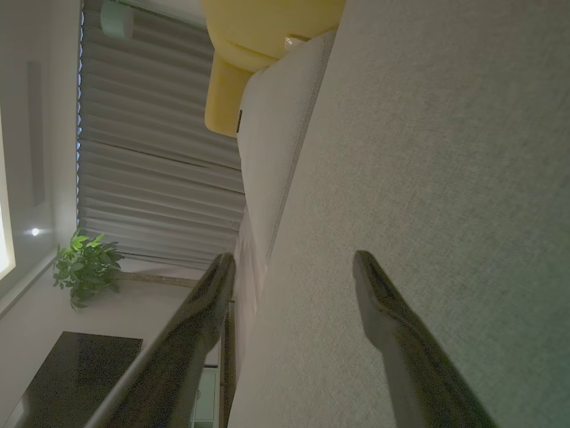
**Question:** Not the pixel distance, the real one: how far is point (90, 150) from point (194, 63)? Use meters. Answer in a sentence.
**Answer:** Between point (90, 150) and point (194, 63), the distance is 1.618 m.

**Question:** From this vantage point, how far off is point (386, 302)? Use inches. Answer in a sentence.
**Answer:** From the viewpoint of this photo, point (386, 302) is 3.1 in away.

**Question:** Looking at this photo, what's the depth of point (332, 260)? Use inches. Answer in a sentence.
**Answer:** The distance from the camera to point (332, 260) is 9.3 in.

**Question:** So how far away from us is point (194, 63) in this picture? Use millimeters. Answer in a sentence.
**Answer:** Point (194, 63) has a depth from the camera of 3451 mm.

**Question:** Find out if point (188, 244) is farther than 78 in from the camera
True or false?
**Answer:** True

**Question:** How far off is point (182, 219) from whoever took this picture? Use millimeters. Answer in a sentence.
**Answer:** The z-distance from the camera to point (182, 219) is 4062 mm.

